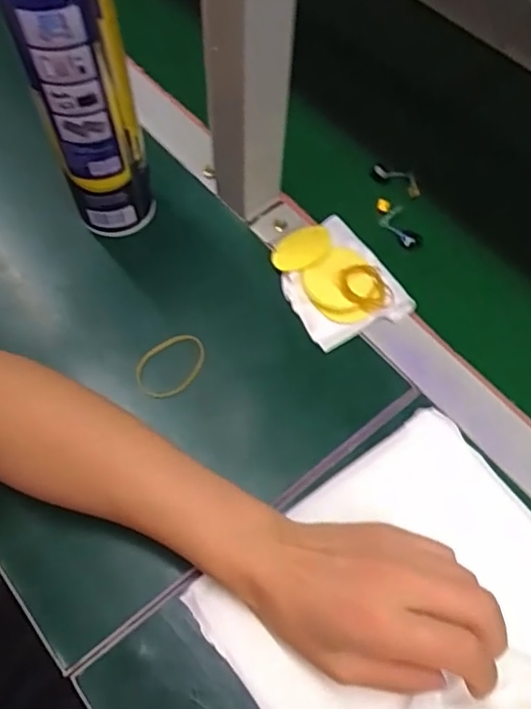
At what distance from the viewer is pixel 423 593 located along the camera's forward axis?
29.3 cm

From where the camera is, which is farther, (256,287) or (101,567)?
(256,287)

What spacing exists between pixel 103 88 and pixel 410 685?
1.318 ft

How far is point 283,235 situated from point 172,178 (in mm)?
115

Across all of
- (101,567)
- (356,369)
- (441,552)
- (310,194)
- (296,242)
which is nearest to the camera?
(441,552)

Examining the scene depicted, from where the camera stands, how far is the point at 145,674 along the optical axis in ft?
1.114

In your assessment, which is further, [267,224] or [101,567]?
[267,224]

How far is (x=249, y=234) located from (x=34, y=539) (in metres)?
0.295

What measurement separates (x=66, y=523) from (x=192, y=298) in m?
0.207

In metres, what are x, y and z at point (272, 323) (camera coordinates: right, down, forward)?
(0.005, -0.024, 0.464)

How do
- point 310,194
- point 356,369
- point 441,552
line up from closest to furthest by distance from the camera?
point 441,552 → point 356,369 → point 310,194

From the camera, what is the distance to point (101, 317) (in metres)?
0.487

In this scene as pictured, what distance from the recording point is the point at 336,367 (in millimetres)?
449

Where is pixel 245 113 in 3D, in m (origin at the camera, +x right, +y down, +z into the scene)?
(-0.016, -0.183, 0.461)

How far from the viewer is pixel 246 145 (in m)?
0.487

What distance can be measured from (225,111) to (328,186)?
18.6 cm

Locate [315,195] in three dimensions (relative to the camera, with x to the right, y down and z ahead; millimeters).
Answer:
(52, -166, 631)

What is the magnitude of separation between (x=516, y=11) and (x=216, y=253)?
438mm

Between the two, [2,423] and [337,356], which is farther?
[337,356]

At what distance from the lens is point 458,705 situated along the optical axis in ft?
1.060

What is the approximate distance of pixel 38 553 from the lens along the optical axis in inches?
14.62

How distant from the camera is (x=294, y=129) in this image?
1.937ft

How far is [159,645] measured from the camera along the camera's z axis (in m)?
0.347
